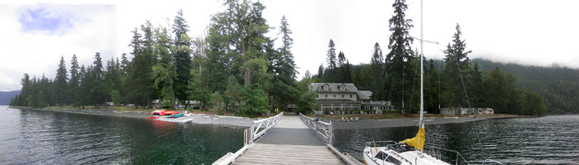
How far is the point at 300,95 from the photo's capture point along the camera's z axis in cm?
4159

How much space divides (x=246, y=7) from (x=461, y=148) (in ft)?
93.8

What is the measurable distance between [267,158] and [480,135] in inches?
1113

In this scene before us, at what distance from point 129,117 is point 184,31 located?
783 inches

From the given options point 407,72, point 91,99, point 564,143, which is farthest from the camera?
point 91,99

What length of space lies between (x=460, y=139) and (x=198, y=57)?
139 feet

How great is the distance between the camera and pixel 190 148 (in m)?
17.3

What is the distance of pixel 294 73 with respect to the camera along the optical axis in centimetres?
4472

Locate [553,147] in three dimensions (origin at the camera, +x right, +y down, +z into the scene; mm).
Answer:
(20970, 5120, 20203)

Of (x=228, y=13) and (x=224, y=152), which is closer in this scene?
(x=224, y=152)

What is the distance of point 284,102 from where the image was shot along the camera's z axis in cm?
4084

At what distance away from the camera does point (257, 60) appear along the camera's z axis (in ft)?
105

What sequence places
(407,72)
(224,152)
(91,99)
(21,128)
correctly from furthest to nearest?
1. (91,99)
2. (407,72)
3. (21,128)
4. (224,152)

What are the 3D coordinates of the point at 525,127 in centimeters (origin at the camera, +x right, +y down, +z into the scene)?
(3258, 616, 3512)

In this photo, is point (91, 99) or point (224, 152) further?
point (91, 99)

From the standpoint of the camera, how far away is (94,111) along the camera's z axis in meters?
61.2

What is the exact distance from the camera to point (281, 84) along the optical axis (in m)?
38.5

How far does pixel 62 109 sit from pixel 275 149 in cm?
9244

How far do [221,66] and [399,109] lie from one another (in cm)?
3339

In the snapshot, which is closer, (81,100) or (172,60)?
(172,60)

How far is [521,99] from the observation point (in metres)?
69.2

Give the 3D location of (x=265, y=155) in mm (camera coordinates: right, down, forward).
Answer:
(-771, 2301, 8047)

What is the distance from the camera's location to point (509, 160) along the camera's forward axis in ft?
52.1
